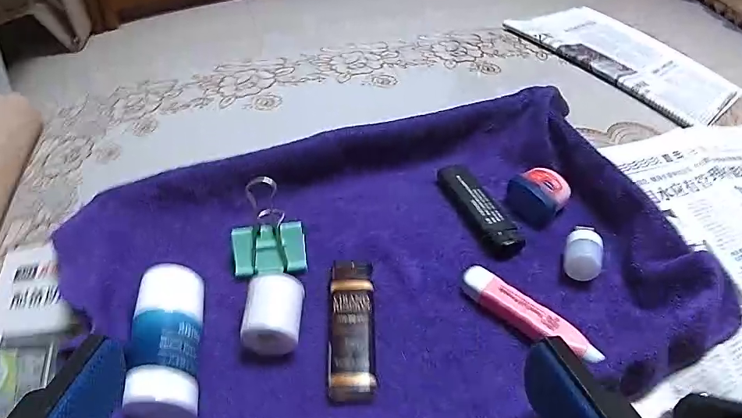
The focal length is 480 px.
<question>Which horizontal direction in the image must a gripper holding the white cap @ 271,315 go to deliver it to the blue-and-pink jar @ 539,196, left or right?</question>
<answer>Right</answer>
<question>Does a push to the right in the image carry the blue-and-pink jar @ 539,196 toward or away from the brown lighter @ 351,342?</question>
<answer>Away from</answer>
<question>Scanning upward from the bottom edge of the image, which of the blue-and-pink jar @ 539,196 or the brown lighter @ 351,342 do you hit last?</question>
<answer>The blue-and-pink jar</answer>
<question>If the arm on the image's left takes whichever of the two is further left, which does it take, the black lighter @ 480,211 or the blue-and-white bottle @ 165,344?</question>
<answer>The blue-and-white bottle</answer>
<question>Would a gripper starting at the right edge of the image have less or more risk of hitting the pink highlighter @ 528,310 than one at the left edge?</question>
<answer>More</answer>
